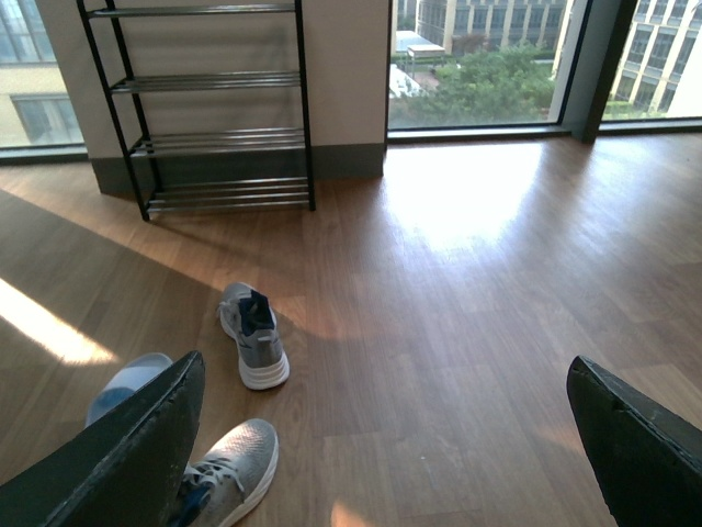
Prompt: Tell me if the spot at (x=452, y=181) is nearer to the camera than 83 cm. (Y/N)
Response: N

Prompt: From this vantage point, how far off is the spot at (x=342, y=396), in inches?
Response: Roughly 29.2 in

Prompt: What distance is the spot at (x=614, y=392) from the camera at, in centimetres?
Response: Roughly 8.4 cm

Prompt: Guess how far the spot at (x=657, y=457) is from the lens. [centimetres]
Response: Roughly 7.4 cm

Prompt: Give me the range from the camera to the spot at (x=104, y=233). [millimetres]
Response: Roughly 1212 mm

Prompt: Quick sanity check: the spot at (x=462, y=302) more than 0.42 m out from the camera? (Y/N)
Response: Y

